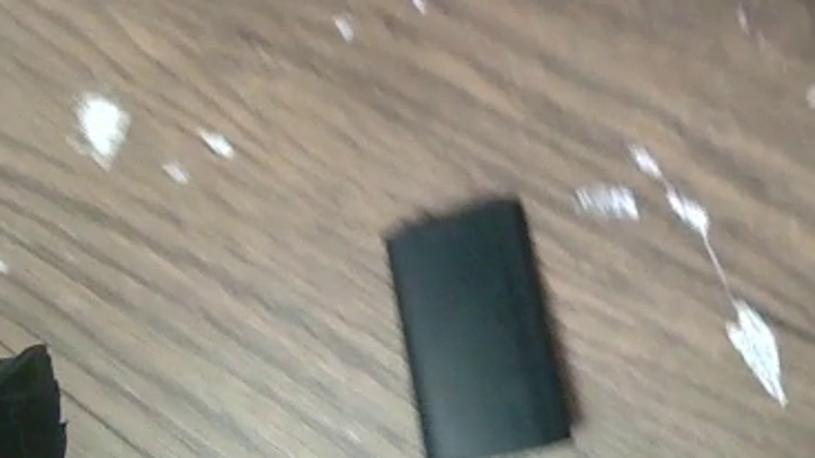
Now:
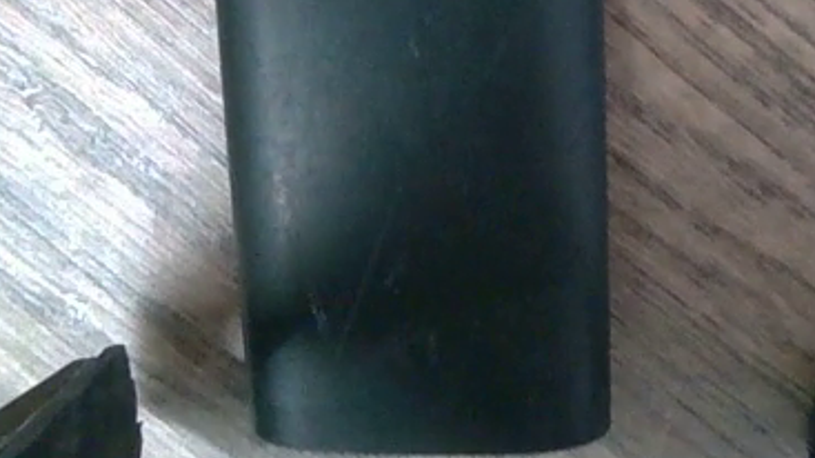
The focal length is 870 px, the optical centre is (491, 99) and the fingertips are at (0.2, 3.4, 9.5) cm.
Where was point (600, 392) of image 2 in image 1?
[563, 417]
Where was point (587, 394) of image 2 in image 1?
[555, 421]
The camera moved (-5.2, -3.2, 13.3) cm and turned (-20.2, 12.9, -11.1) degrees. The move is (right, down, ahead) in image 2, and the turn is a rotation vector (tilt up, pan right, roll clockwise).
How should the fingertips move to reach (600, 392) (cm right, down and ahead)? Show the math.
In image 1: (563, 417)
Lens distortion: small
Without the rotation = (563, 417) rotated by (20.2, -12.9, 11.1) degrees = (336, 88)
Parallax in y = 88 − 392 = -304 px
Pixels from centre = 88 − 99 = -11 px
Depth = (focal length × move down − pixels from centre × move ahead) ÷ parallax = (870 × (-3.2) − (-11) × 13.3) ÷ (-304) = (-2784 − (-146.3)) ÷ (-304) = -2637.7 ÷ (-304) = 8.7 cm
Right of the camera = (x − centre x) × depth ÷ focal length = (600 − 491) × 8.7 ÷ 870 = 1.1 cm
Down from the camera = (y − centre y) × depth ÷ focal length = (392 − 99) × 8.7 ÷ 870 = 2.9 cm
Offset = (right, down, depth) − fingertips = (1.1, 2.9, 8.7) − (0.2, 3.4, 9.5) = (0.9, -0.5, -0.8) cm
Between the fingers? yes
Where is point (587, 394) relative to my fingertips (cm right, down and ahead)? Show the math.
In image 1: (555, 421)
Lens distortion: small
Without the rotation = (555, 421) rotated by (20.2, -12.9, 11.1) degrees = (328, 91)
Parallax in y = 91 − 394 = -303 px
Pixels from centre = 91 − 99 = -8 px
Depth = (focal length × move down − pixels from centre × move ahead) ÷ parallax = (870 × (-3.2) − (-8) × 13.3) ÷ (-303) = (-2784 − (-106.4)) ÷ (-303) = -2677.6 ÷ (-303) = 8.8 cm
Right of the camera = (x − centre x) × depth ÷ focal length = (587 − 491) × 8.8 ÷ 870 = 1.0 cm
Down from the camera = (y − centre y) × depth ÷ focal length = (394 − 99) × 8.8 ÷ 870 = 3.0 cm
Offset = (right, down, depth) − fingertips = (1.0, 3.0, 8.8) − (0.2, 3.4, 9.5) = (0.8, -0.4, -0.7) cm
Between the fingers? yes
